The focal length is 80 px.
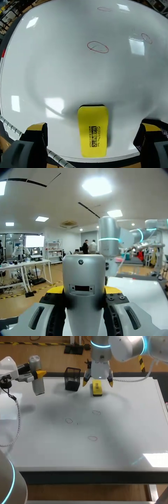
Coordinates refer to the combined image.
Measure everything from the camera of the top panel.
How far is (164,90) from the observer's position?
13.2cm

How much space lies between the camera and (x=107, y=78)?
5.90 inches

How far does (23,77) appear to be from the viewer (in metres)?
0.170

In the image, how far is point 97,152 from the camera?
0.368 ft

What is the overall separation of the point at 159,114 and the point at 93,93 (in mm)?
179

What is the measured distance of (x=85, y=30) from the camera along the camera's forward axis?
0.541 feet

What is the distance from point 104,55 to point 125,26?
0.116 meters

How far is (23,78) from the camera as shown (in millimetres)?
169

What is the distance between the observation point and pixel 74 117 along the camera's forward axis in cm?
14.9

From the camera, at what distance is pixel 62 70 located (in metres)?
0.160

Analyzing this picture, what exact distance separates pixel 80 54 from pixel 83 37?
0.045 meters

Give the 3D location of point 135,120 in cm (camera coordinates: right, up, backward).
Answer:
(10.8, -7.8, -13.6)

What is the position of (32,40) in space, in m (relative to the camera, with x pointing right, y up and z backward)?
(-0.155, 0.127, -0.180)

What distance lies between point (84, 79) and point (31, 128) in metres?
0.119

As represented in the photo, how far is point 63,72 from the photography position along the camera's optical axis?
0.521 ft

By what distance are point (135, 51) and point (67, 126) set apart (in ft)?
0.724

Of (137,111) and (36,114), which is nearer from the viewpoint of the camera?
(137,111)

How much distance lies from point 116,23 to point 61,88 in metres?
0.207

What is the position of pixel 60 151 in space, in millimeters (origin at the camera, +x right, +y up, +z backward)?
(-65, -161, -145)
